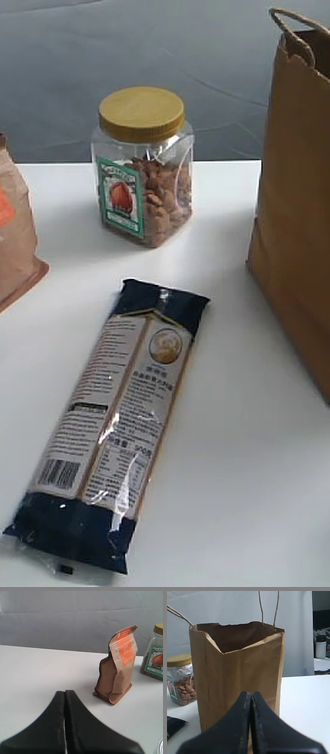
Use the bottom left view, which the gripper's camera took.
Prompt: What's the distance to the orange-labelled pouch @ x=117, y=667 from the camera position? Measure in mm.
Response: About 359 millimetres

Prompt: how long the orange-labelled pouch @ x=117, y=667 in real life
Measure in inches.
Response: About 6.9 inches

